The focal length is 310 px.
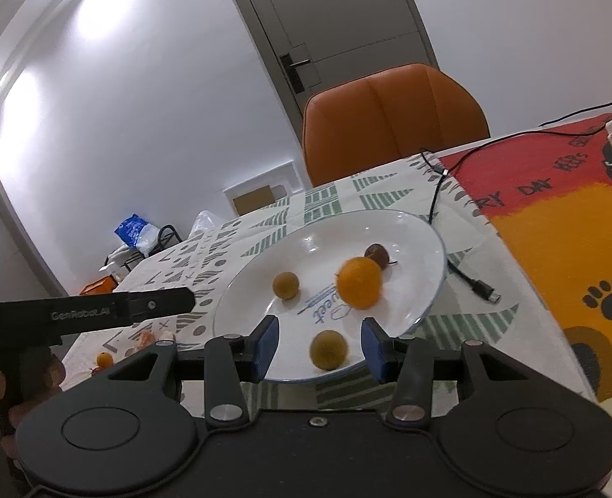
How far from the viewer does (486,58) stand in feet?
2.88

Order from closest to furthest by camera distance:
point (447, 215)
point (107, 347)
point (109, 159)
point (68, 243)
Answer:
point (447, 215) < point (107, 347) < point (109, 159) < point (68, 243)

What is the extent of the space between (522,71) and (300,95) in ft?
3.73

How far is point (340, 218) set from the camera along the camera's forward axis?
0.33m

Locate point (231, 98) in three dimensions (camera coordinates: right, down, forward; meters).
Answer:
(-0.421, -0.832, 1.555)

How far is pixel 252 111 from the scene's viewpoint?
158.9 cm

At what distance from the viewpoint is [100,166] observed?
5.834ft

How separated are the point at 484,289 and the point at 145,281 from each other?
1.797 ft

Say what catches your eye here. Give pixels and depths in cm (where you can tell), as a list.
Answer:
- plate [432, 261]: 22.2 cm
- black cable [468, 280]
- orange [358, 283]: 22.7 cm
- dark red fruit [377, 254]
- brownish fruit [328, 349]

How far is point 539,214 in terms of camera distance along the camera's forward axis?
0.844ft

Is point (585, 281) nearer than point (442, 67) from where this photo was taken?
Yes

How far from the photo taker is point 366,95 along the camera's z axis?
0.73 metres

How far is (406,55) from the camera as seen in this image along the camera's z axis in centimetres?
136.6

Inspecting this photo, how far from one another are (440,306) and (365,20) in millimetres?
1649

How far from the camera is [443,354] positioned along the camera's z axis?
0.280ft

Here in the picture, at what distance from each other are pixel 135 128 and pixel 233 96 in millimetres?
688

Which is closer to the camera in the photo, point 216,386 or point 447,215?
point 216,386

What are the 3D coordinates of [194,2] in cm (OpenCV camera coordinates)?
(-64.4, -137.7, 125.5)
